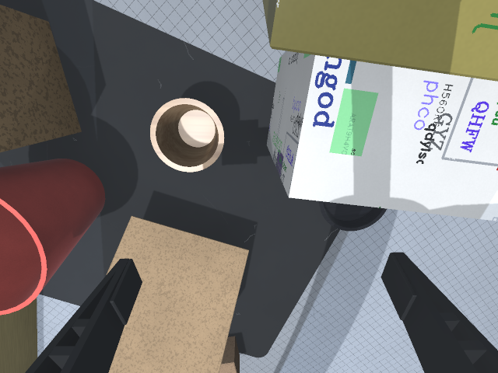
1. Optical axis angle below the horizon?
71 deg
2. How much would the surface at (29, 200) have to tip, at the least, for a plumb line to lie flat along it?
8 deg
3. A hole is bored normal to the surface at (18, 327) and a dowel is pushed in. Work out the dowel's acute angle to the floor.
0 deg
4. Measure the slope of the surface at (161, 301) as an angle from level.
40 deg
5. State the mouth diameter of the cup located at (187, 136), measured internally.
4.4 centimetres
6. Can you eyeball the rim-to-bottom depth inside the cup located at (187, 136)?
4.1 centimetres
